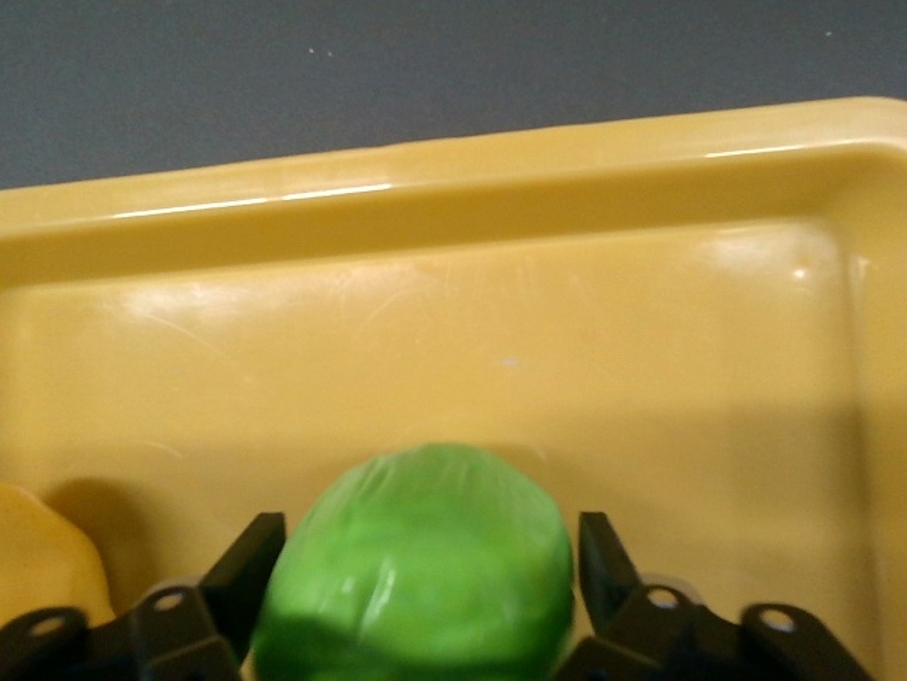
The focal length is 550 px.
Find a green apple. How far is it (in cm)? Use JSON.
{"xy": [418, 566], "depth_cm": 10.8}
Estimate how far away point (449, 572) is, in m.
0.11
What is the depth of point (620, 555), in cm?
12.6
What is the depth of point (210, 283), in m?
0.18
